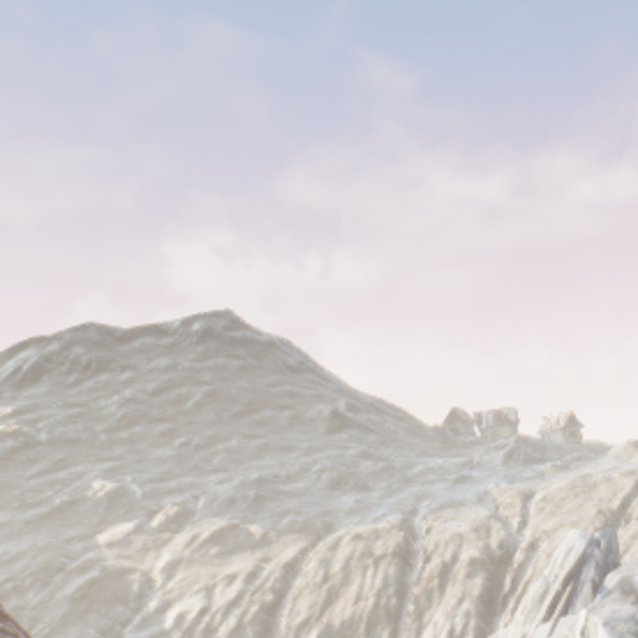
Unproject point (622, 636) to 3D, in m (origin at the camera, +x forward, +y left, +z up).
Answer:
(32.42, -13.47, -13.76)

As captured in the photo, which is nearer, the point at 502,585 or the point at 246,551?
the point at 502,585

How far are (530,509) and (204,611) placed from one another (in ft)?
89.1

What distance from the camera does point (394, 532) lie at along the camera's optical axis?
66.1 metres

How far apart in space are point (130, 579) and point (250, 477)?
2075 cm

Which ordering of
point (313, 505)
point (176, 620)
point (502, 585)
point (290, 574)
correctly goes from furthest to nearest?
1. point (313, 505)
2. point (290, 574)
3. point (176, 620)
4. point (502, 585)

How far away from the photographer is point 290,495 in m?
83.7

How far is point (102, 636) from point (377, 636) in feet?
64.2

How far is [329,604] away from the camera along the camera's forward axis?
5788 centimetres

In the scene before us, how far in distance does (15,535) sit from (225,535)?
19.2 meters

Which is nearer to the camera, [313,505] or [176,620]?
[176,620]

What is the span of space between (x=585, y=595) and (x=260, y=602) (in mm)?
28804

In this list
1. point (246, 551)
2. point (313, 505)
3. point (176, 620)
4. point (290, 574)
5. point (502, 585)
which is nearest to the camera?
point (502, 585)

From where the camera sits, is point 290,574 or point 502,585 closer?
point 502,585

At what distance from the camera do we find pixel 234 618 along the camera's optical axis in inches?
2307

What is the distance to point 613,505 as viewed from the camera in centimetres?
6011

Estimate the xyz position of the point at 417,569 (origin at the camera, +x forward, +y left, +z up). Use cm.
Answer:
(6056, -834, -1908)

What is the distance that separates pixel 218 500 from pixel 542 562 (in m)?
38.7

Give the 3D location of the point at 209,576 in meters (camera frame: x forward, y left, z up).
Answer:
(66.72, 7.65, -20.06)

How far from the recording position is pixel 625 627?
32.9m

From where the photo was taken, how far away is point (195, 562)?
7007 cm

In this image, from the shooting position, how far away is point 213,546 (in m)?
72.3

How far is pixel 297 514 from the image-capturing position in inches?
3069
